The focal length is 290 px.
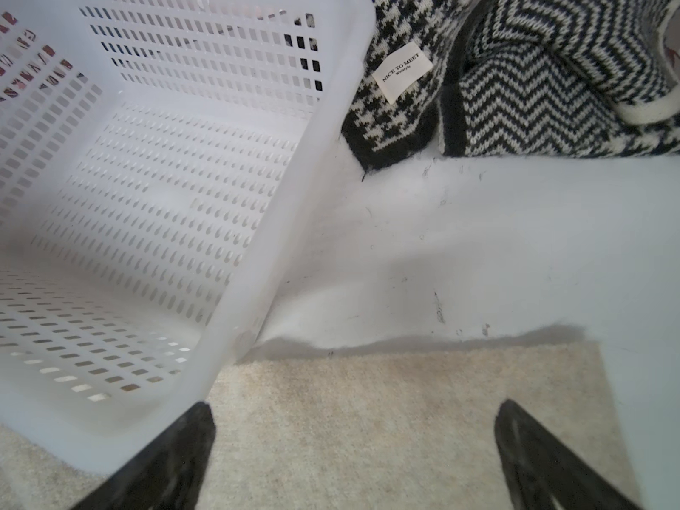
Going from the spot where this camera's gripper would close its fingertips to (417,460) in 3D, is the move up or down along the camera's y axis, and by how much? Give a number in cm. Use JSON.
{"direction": "down", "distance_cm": 6.9}

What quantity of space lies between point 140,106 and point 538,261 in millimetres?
419

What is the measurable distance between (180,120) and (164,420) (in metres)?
0.30

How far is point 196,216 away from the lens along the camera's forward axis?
264mm

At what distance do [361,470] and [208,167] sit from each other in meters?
0.27

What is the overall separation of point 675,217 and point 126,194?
1.527 ft

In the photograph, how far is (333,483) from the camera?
178 mm

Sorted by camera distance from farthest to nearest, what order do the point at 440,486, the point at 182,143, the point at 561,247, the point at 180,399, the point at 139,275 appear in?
the point at 182,143 → the point at 139,275 → the point at 561,247 → the point at 440,486 → the point at 180,399

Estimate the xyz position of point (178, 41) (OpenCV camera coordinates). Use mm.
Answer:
(-141, -175, 254)

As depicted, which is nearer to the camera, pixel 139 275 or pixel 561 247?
pixel 561 247

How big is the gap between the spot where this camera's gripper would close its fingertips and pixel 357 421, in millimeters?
107

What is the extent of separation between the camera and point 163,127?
0.31 metres

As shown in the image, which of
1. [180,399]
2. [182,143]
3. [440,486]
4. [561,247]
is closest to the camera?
[180,399]

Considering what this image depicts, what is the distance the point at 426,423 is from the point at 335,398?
0.06 m

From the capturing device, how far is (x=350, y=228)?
238 millimetres

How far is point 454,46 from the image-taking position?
0.663ft

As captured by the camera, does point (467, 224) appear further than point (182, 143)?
No

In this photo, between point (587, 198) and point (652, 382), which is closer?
point (652, 382)

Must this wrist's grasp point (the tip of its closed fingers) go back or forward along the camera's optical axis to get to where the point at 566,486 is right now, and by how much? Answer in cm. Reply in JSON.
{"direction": "back", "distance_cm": 3.5}

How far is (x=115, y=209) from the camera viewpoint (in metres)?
0.28

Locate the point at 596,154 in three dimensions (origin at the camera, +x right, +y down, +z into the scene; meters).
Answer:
(0.200, -0.073, 0.215)

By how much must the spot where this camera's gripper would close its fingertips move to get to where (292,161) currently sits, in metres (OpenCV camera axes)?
(-0.026, -0.093, 0.044)

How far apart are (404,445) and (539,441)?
129mm

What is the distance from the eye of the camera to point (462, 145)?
0.20 metres

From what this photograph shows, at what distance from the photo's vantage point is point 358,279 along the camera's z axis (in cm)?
22.2

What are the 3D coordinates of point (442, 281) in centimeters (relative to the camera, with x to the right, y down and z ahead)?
(7.8, 1.8, 21.3)

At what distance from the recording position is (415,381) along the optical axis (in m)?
0.19
